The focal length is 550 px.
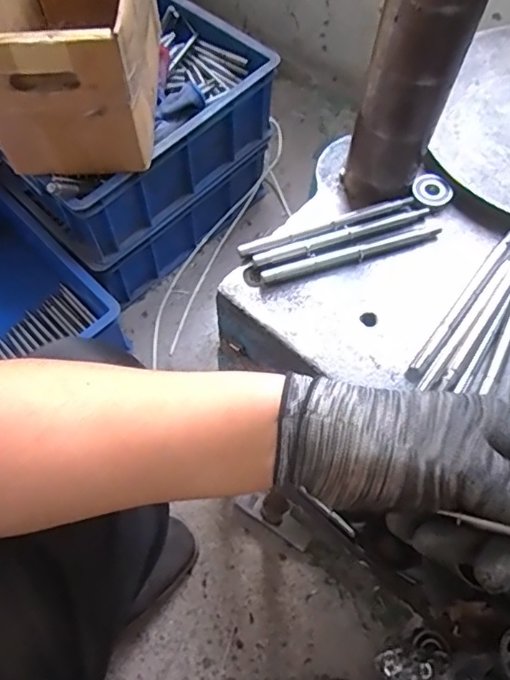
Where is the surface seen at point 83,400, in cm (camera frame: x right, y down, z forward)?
(-9.7, 3.4, 30.2)

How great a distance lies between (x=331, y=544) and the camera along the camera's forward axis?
0.792m

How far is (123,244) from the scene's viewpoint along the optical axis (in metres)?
0.827

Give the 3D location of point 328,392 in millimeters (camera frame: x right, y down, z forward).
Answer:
(38, 27, 291)

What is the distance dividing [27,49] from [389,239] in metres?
0.424

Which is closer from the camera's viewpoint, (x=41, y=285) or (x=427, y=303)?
(x=427, y=303)

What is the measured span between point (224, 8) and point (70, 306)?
88.3cm

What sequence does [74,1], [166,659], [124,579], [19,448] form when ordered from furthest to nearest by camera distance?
[74,1] > [166,659] > [124,579] > [19,448]

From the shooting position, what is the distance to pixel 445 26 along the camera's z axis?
36.5 cm

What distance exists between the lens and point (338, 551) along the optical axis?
2.590 feet

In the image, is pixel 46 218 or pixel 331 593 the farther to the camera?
pixel 46 218

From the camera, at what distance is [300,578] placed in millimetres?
777

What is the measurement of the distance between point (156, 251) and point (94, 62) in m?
0.389

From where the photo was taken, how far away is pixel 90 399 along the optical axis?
0.303 meters

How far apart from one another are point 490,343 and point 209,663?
0.572m

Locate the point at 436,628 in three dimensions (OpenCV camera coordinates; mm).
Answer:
(235, 377, 744)

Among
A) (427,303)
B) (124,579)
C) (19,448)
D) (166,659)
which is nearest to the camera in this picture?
(19,448)

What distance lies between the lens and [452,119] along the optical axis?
1.736 ft

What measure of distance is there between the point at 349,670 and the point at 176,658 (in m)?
0.227

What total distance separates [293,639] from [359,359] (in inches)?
19.33

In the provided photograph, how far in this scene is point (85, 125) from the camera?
64.8 centimetres

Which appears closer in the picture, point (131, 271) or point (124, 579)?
point (124, 579)

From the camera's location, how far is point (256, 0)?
47.40 inches
